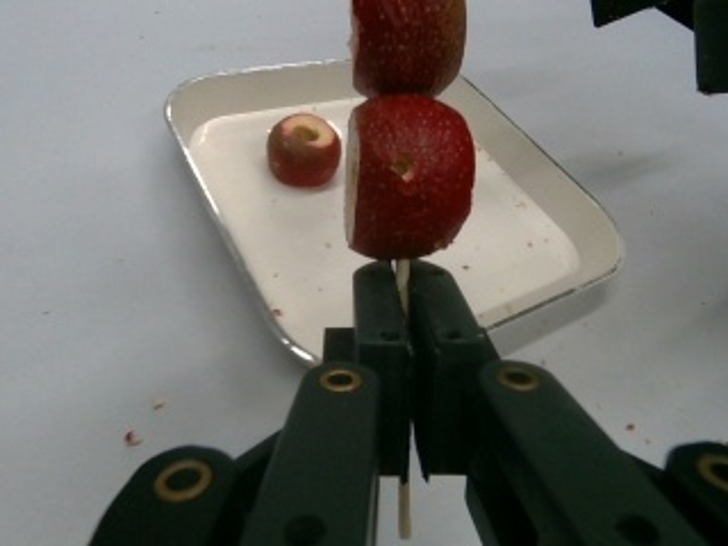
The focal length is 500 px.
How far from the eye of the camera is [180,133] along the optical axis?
19.3 cm

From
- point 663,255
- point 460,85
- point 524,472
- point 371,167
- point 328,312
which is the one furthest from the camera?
point 460,85

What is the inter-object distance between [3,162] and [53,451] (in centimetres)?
11.4

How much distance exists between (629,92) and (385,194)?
0.329 m

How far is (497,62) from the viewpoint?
317 mm

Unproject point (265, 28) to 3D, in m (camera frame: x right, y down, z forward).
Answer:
(-0.056, -0.139, 0.277)

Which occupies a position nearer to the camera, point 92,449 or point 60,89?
point 92,449

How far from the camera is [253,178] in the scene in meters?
0.195

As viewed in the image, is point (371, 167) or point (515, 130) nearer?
point (371, 167)

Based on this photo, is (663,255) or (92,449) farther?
(663,255)

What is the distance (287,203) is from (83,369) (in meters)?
0.092

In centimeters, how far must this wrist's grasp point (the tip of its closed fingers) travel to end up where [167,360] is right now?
7.3

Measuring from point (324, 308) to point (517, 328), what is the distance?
72 millimetres

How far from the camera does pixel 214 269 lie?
16.8cm

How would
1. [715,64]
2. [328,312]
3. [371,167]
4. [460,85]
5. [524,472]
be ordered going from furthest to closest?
1. [460,85]
2. [328,312]
3. [715,64]
4. [371,167]
5. [524,472]

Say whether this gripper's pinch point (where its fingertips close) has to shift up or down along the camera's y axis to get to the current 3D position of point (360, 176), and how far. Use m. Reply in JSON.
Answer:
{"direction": "up", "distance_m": 0.023}

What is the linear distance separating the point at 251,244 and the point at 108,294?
0.049 m

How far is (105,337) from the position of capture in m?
0.143

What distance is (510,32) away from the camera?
35.1 cm

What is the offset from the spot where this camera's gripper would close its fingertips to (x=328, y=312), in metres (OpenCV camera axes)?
(-0.017, 0.006, 0.051)

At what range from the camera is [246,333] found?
155 millimetres

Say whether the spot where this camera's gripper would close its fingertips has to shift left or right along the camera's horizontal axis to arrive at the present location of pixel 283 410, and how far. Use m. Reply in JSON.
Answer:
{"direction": "left", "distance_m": 0.029}

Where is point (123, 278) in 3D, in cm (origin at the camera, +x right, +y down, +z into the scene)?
(-7.8, 0.2, 15.7)

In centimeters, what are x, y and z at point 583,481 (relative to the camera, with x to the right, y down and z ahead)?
(2.1, 2.0, 4.9)

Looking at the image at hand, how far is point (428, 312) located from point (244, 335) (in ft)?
0.300

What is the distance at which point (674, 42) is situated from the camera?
41.5 cm

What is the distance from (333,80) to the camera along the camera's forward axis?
0.237 m
